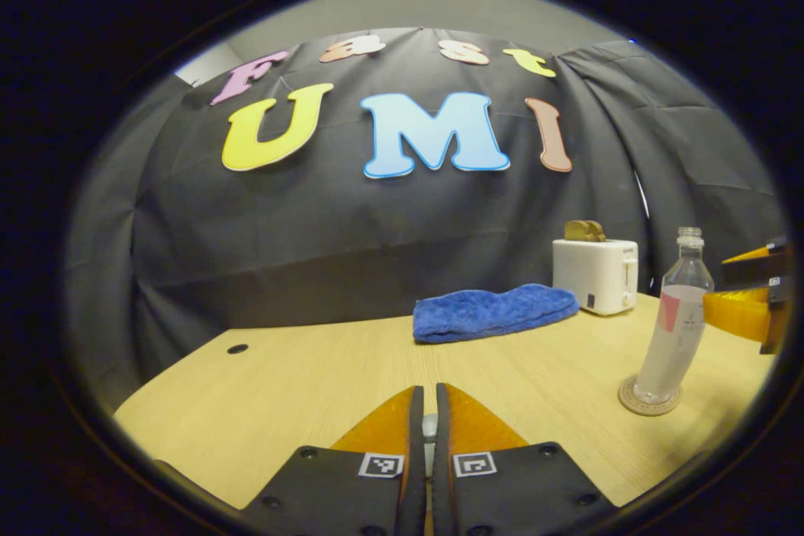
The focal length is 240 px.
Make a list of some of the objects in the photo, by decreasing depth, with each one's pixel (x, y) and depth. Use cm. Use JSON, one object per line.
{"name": "brown letter I", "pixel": [554, 156], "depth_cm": 56.4}
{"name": "blue letter M", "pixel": [464, 115], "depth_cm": 51.2}
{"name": "blue towel", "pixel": [459, 315], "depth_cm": 49.0}
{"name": "white toaster", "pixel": [603, 276], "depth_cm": 39.2}

